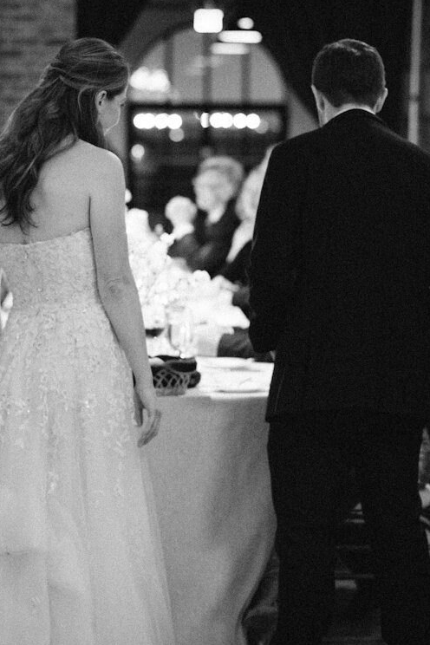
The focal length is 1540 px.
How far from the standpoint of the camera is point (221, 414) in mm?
4012

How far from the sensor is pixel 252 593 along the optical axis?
4107 mm

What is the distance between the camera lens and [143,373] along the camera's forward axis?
3594 millimetres

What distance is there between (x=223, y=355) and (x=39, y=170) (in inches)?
77.0

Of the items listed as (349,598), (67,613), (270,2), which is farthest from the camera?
(270,2)

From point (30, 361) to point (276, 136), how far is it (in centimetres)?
1287

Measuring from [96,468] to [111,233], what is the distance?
1.75 ft

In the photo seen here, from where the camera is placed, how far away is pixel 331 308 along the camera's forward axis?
3.62 meters

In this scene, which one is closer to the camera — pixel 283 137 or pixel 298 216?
pixel 298 216

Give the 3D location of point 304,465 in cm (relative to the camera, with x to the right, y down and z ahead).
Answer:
(21, 34, 370)

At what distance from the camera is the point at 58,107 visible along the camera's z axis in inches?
139

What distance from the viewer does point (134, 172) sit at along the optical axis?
1617cm

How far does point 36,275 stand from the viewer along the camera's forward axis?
3533 millimetres

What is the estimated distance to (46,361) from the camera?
11.5 ft

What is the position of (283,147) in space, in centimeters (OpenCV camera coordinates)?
(17, -42, 369)

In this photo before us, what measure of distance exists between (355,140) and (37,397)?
97cm

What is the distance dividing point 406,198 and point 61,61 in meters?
0.87

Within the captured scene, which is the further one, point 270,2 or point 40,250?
point 270,2

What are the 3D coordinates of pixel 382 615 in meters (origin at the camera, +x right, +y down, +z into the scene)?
(0.41, 0.72, 3.87)

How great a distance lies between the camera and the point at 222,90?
644 inches

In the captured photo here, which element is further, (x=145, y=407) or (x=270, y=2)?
(x=270, y=2)

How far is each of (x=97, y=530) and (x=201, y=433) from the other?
1.96 feet

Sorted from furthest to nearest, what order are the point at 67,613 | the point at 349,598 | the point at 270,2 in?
the point at 270,2, the point at 349,598, the point at 67,613
